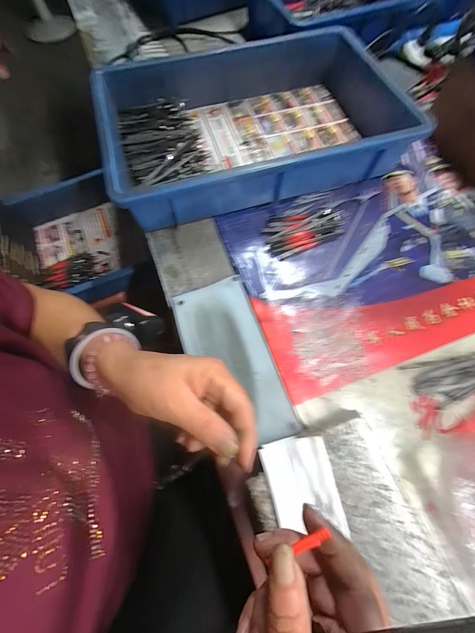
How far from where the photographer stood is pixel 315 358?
29.5 centimetres

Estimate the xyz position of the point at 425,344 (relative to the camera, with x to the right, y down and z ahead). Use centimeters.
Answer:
(22.9, 3.4, 30.1)

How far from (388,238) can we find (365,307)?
12.3cm

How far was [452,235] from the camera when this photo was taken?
1.182ft

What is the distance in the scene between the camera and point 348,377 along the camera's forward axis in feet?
0.938

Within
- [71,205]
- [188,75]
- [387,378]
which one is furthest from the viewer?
[71,205]

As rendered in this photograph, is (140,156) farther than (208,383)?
Yes

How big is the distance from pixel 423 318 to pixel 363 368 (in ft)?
0.359

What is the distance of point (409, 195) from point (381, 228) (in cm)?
8.7

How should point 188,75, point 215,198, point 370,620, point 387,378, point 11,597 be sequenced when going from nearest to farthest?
point 370,620 → point 11,597 → point 387,378 → point 215,198 → point 188,75

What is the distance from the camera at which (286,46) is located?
43.7 centimetres

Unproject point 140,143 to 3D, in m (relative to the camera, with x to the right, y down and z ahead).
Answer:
(-0.153, -0.272, 0.390)

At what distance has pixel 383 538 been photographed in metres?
0.214

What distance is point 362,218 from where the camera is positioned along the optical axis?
37.3 centimetres

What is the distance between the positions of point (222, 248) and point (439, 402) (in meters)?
0.321

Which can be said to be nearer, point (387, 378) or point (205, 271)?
point (387, 378)

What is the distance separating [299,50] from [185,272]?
47.2 centimetres

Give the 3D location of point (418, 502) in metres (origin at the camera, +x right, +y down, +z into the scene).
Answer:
(0.177, 0.182, 0.243)

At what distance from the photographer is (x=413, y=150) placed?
423mm

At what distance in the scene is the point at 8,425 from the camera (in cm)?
19.0

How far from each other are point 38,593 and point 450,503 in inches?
12.66

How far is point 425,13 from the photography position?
0.468 m

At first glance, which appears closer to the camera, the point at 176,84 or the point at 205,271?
the point at 205,271
